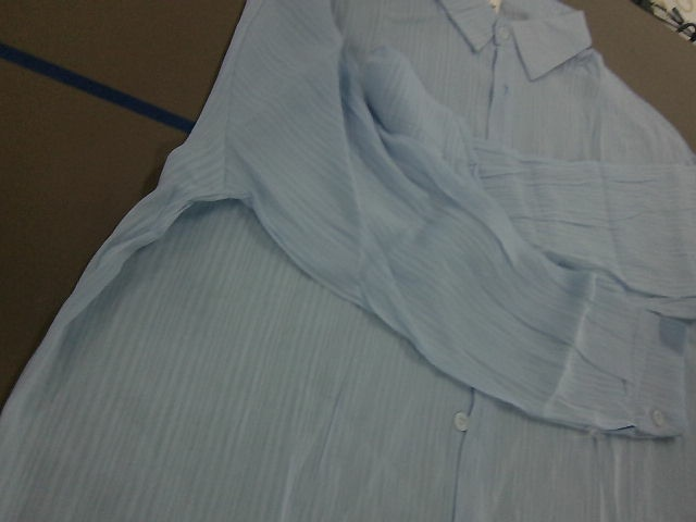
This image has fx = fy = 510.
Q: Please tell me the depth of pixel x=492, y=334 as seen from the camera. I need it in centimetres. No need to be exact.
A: around 38 cm
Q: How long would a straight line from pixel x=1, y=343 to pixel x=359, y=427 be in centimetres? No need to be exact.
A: around 20 cm
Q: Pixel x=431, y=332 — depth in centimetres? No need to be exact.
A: around 36 cm
